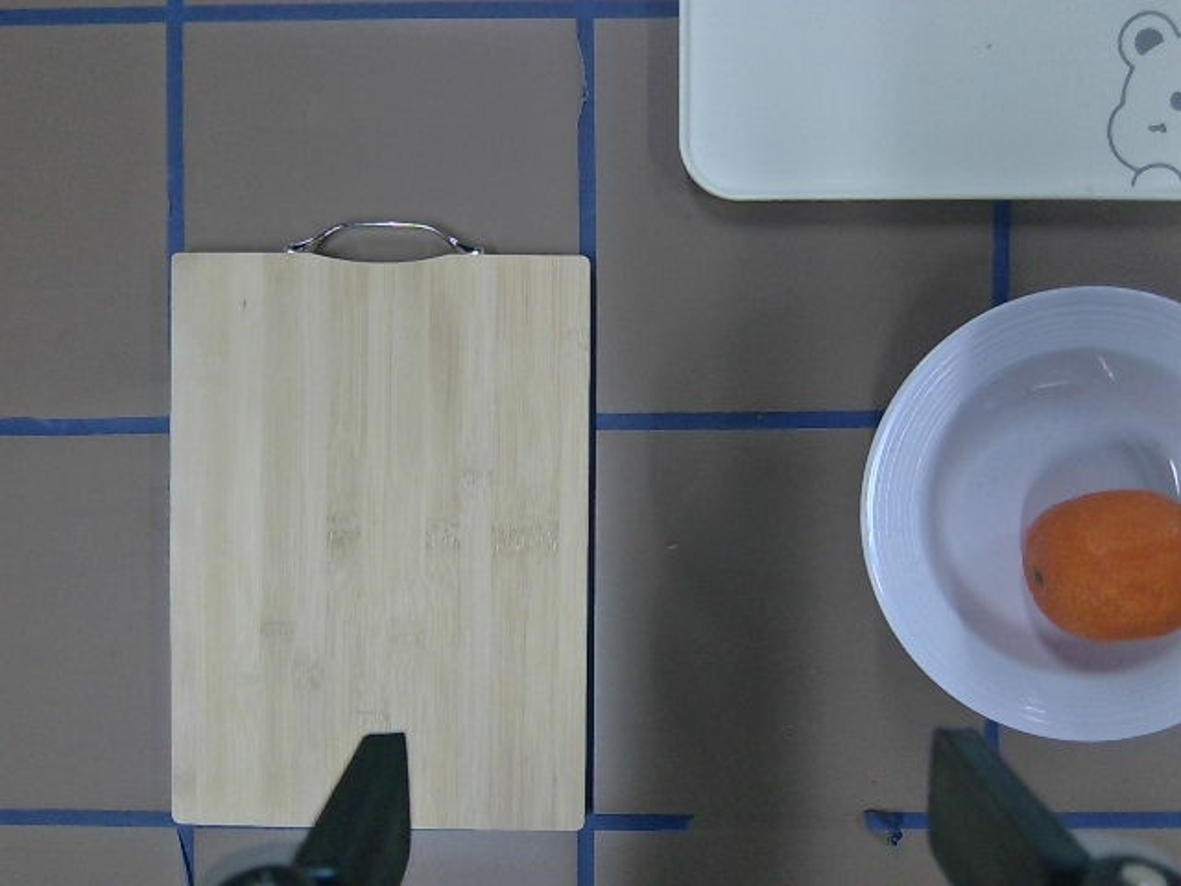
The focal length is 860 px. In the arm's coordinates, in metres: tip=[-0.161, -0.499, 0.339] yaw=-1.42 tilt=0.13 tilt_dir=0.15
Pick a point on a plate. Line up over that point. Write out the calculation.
Plate: at (1043, 405)
Going straight down, the gripper lands at: (623, 553)
Offset right in the picture ≈ 0.236 m
Offset up in the picture ≈ 0.080 m
Picture right, in the arm's axes = (cos(yaw), sin(yaw)) = (cos(-1.42), sin(-1.42)) = (0.150, -0.989)
Picture up, in the arm's axes = (-sin(yaw), cos(yaw)) = (0.989, 0.150)
Move = offset right × picture right + offset up × picture up = 0.236 × (0.150, -0.989) + 0.080 × (0.989, 0.150) = (0.115, -0.221) m
Goal = tip + move = (-0.161, -0.499) + (0.115, -0.221) = (-0.046, -0.720) m
Length of the move = √(0.115² + (-0.221)²) = 0.249 m
Already lined up (within 0.02 m)? 0.249 ≥ 0.02, so no
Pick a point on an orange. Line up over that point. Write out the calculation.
Orange: at (1100, 552)
Going straight down, the gripper lands at: (623, 553)
Offset right in the picture ≈ 0.251 m
Offset up in the picture ≈ 0.000 m
Picture right, in the arm's axes = (cos(yaw), sin(yaw)) = (cos(-1.42), sin(-1.42)) = (0.150, -0.989)
Picture up, in the arm's axes = (-sin(yaw), cos(yaw)) = (0.989, 0.150)
Move = offset right × picture right + offset up × picture up = 0.251 × (0.150, -0.989) + 0.000 × (0.989, 0.150) = (0.038, -0.248) m
Goal = tip + move = (-0.161, -0.499) + (0.038, -0.248) = (-0.123, -0.747) m
Length of the move = √(0.038² + (-0.248)²) = 0.251 m
Already lined up (within 0.02 m)? 0.251 ≥ 0.02, so no
